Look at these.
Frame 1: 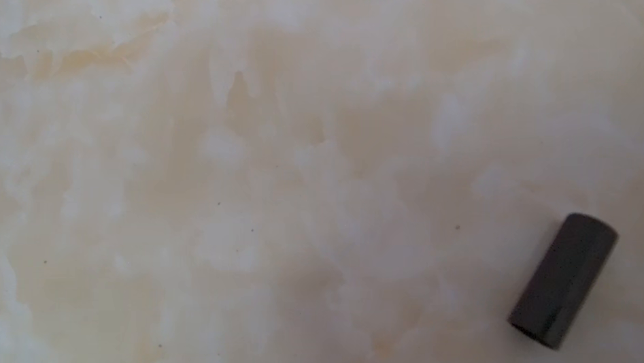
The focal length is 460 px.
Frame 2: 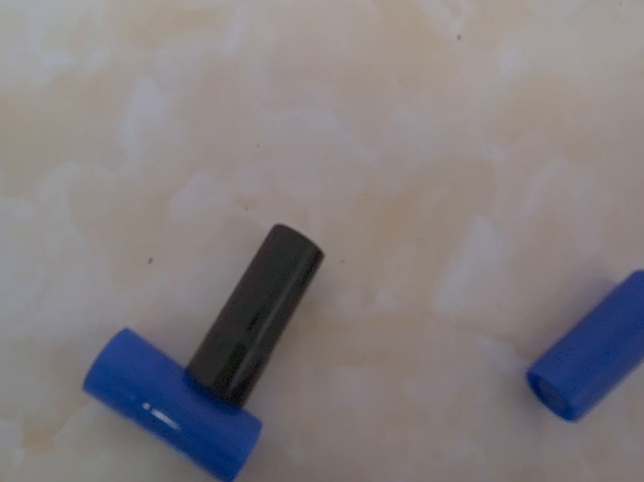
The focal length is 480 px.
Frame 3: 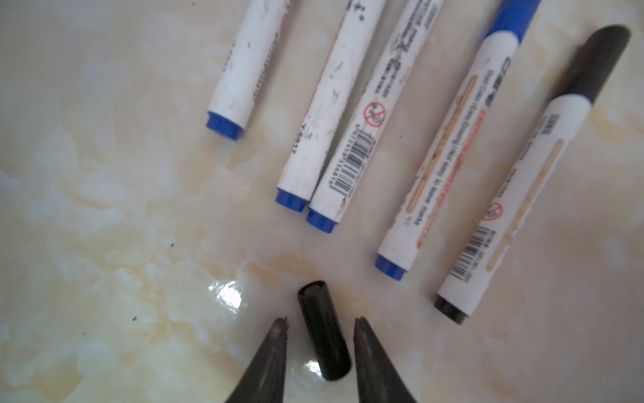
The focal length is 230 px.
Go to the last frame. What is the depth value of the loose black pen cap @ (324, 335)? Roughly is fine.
0.09 m
